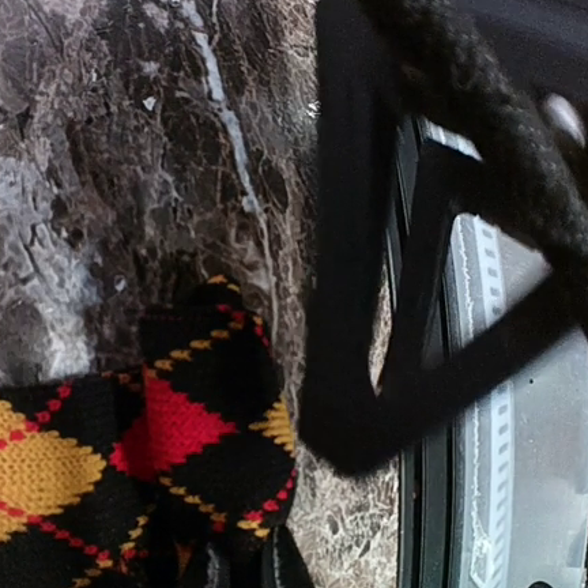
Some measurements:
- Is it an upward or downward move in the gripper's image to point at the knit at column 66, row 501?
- up
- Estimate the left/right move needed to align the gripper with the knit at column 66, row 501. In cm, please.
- left by 3.1 centimetres
